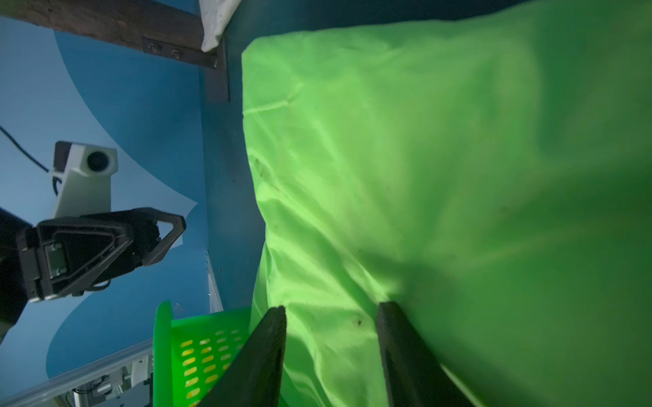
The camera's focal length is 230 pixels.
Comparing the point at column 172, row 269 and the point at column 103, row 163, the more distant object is the point at column 172, row 269.
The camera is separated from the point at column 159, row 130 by 48.3 centimeters.
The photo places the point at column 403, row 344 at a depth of 7.2 centimeters.
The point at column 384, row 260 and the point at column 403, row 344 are 3.1 centimeters apart.
